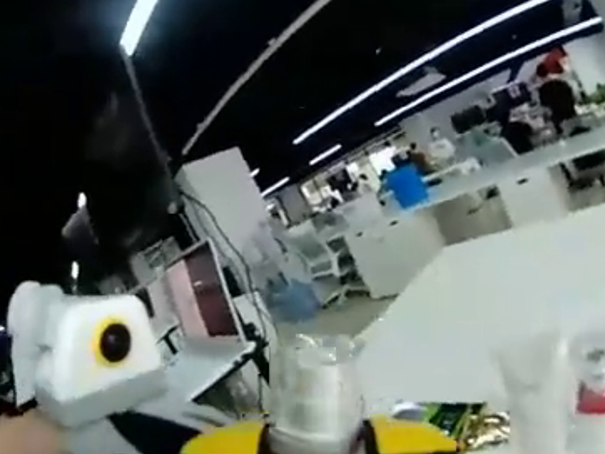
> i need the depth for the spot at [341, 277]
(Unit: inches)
Roughly 143.6 inches.
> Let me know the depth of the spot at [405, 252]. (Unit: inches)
About 114.1 inches.
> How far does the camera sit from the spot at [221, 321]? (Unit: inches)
It's about 28.8 inches away.
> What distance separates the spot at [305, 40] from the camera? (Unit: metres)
Roughly 3.182 metres.
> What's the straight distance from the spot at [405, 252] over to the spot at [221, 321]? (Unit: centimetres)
I'd say 240.8 centimetres.
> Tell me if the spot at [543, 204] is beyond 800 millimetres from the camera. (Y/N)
Y
